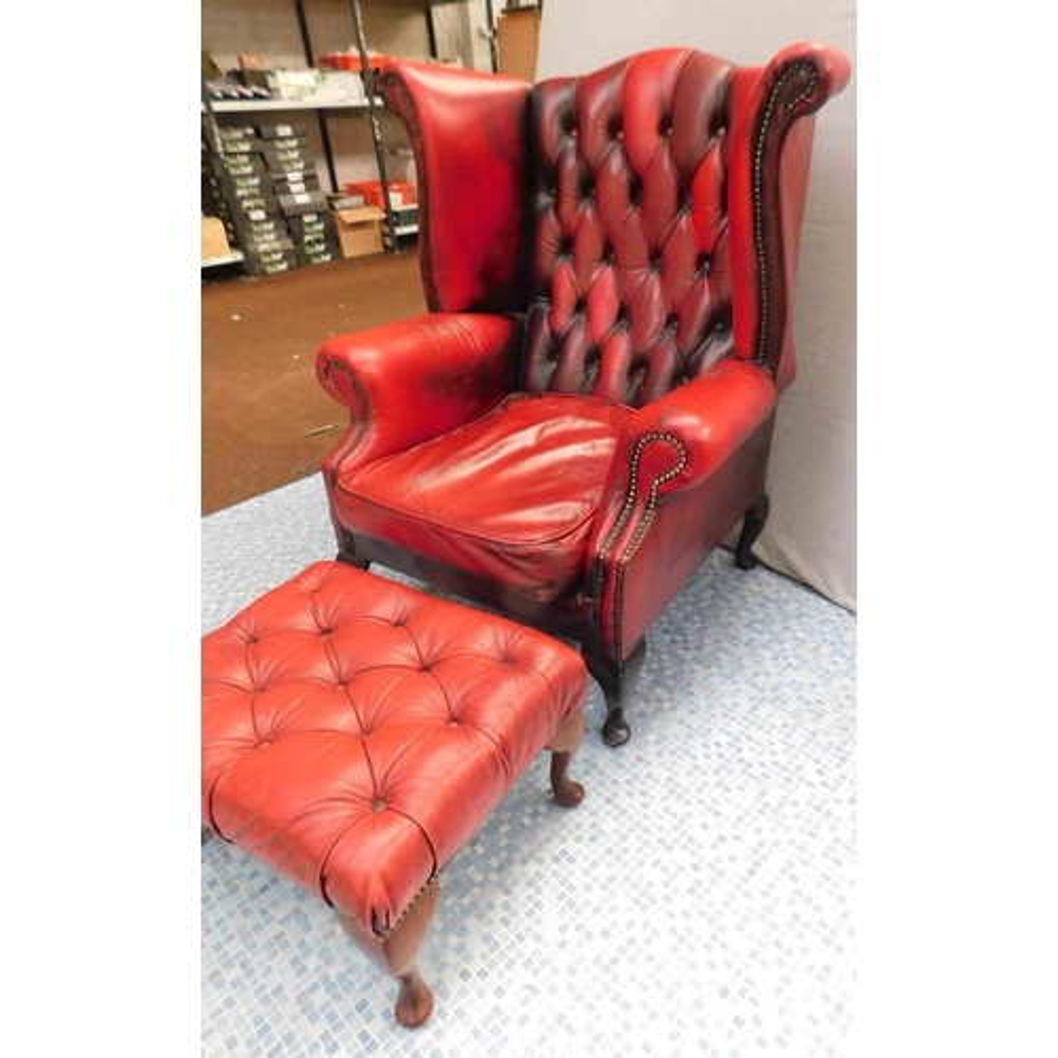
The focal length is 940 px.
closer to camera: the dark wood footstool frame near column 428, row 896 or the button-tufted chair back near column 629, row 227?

The dark wood footstool frame

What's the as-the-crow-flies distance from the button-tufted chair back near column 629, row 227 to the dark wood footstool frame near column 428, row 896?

110.8 centimetres

